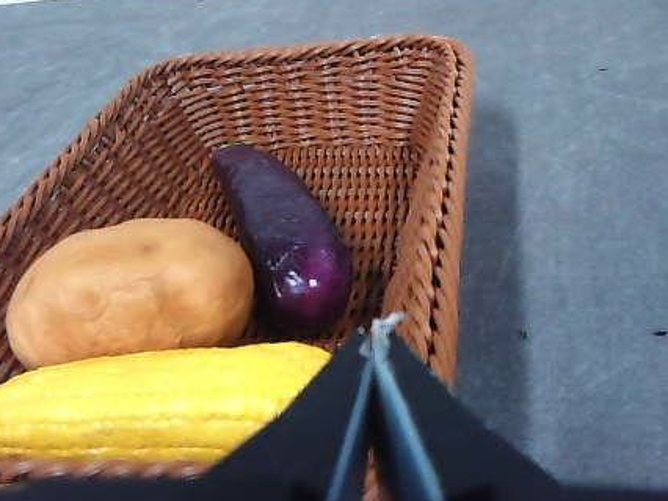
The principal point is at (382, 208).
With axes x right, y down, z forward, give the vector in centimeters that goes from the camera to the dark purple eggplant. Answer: -3.9, 1.1, 27.9
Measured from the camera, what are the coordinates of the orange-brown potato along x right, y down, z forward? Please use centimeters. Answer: -8.7, 2.8, 24.5
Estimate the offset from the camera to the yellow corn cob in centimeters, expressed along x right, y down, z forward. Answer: -7.3, 6.0, 21.9
